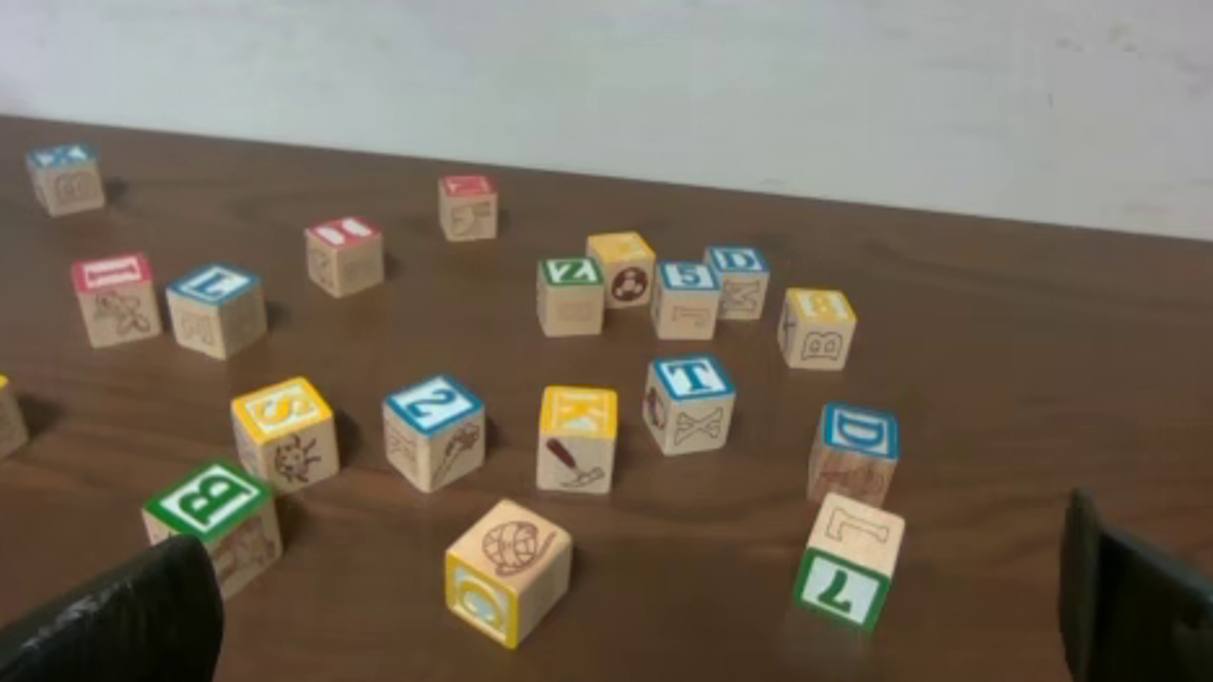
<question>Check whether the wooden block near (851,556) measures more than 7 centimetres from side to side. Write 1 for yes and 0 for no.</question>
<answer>0</answer>
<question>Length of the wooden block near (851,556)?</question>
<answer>4.1 centimetres</answer>
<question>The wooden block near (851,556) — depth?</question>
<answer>28.7 centimetres</answer>
